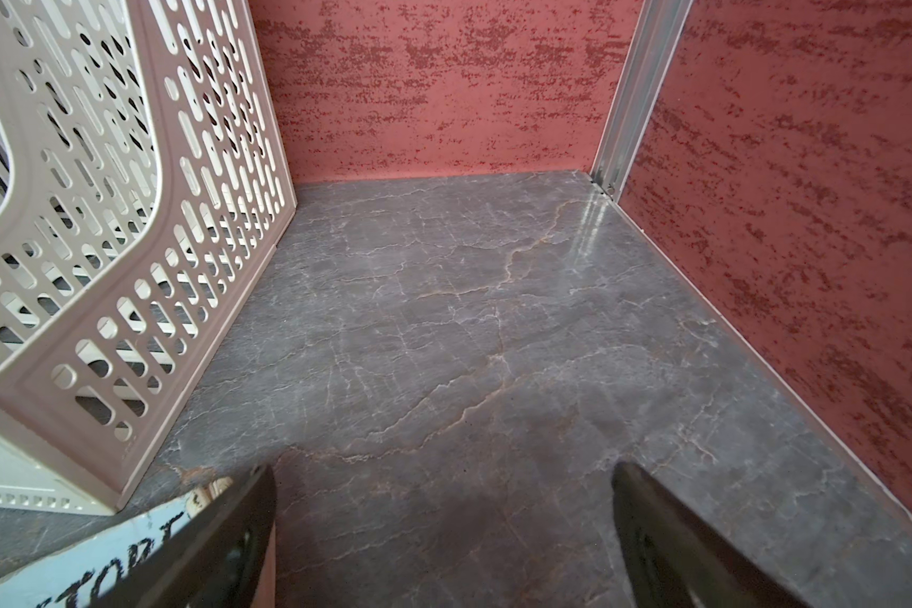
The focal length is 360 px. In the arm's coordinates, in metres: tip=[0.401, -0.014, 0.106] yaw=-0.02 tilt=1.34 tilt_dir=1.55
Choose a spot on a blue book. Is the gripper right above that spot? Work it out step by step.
Blue book: pixel (117, 556)
Where the gripper would land: (438, 585)
Offset right in the picture ≈ -0.120 m
Offset up in the picture ≈ -0.001 m
Picture right, in the arm's axes = (cos(yaw), sin(yaw)) = (cos(-0.02), sin(-0.02)) = (1.000, -0.020)
Picture up, in the arm's axes = (-sin(yaw), cos(yaw)) = (0.020, 1.000)
Move = offset right × picture right + offset up × picture up = -0.120 × (1.000, -0.020) + (-0.001) × (0.020, 1.000) = (-0.120, 0.001) m
Goal = tip + move = (0.401, -0.014) + (-0.120, 0.001) = (0.281, -0.013) m
Length of the move = √((-0.120)² + 0.001²) = 0.120 m
Lined up (within 0.02 m)? 0.120 ≥ 0.02, so no
